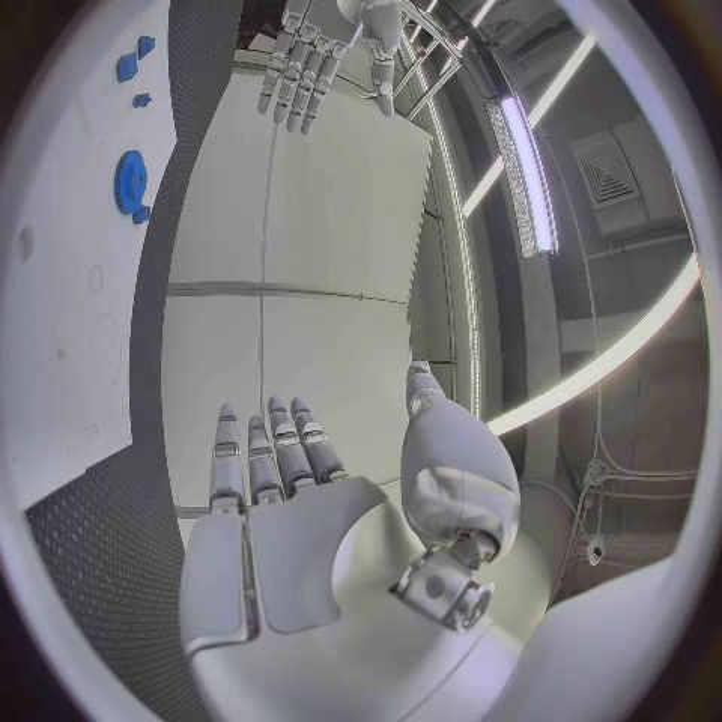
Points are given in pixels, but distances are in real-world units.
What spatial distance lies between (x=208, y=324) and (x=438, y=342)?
209.1cm

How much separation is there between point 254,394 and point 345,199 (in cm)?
90.2

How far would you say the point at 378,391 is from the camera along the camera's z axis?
1162 millimetres

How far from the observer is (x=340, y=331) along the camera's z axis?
41.59 inches

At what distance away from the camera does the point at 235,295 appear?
818 mm

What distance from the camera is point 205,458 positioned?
755mm

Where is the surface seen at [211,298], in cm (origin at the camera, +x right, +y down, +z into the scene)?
(-64.7, -22.3, 77.0)

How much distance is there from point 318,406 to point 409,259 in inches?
35.73

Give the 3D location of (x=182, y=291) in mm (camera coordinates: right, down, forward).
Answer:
(-770, -248, 700)

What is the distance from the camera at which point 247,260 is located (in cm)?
81.4

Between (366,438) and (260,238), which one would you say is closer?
(260,238)

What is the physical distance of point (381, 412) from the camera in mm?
1167

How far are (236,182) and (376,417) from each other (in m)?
1.224

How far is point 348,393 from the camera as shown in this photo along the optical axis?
1.072 m

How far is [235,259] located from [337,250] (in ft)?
1.648

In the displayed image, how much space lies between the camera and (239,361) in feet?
2.766

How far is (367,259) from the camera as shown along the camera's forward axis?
107.2 centimetres

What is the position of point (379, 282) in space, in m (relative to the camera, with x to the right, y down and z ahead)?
(0.149, -0.363, 1.140)

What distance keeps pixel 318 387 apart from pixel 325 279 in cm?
43.9

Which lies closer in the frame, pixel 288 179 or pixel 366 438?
pixel 288 179
